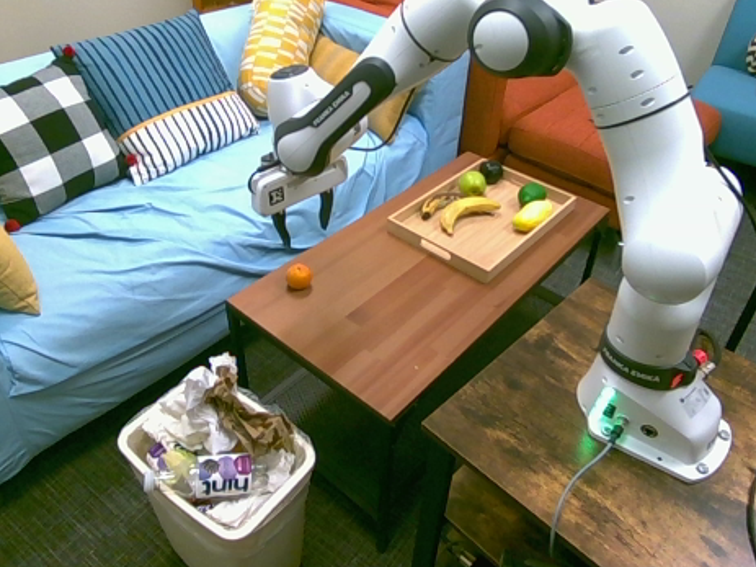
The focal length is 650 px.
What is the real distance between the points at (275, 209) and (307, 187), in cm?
7.6
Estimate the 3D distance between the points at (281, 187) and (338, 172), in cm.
12.6
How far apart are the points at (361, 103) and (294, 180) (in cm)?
31.0
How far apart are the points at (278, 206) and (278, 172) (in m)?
0.066
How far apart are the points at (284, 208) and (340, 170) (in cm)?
13.1
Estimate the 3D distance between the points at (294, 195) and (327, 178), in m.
0.075
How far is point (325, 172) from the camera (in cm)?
122.9
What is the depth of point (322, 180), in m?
1.232
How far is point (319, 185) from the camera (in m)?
1.233
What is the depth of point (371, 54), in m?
0.903
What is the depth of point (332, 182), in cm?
125.0
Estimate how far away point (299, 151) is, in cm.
99.9
